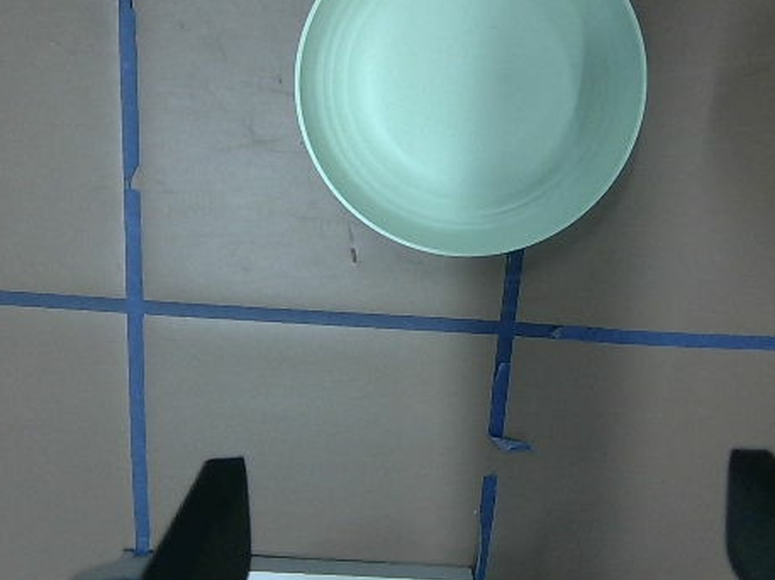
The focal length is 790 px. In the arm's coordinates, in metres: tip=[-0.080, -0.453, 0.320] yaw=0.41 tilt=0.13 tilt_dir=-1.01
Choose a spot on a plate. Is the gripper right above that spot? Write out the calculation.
Plate: pixel (468, 78)
Where the gripper would land: (434, 162)
Offset right in the image: about 0.021 m
Offset up in the image: about 0.051 m
Image right, in the arm's axes = (cos(yaw), sin(yaw)) = (cos(0.41), sin(0.41)) = (0.917, 0.399)
Image up, in the arm's axes = (-sin(yaw), cos(yaw)) = (-0.399, 0.917)
Move = offset right * image right + offset up * image up = 0.021 * (0.917, 0.399) + 0.051 * (-0.399, 0.917) = (-0.001, 0.055) m
Target = tip + move = (-0.080, -0.453) + (-0.001, 0.055) = (-0.081, -0.398) m
Distance to move = sqrt((-0.001)^2 + 0.055^2) = 0.055 m
Lined up (within 0.02 m)? 0.055 >= 0.02, so no
